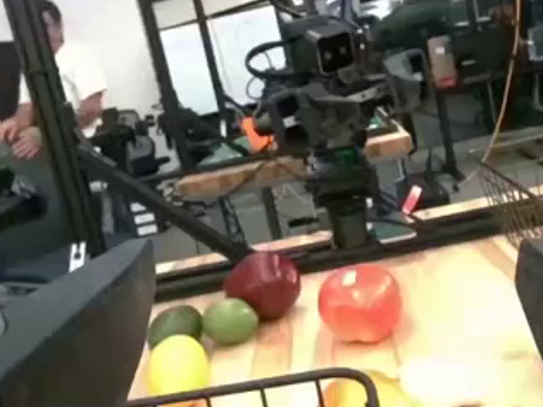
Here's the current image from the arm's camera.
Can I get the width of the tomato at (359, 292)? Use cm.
7.7 centimetres.
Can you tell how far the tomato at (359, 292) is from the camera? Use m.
0.527 metres.
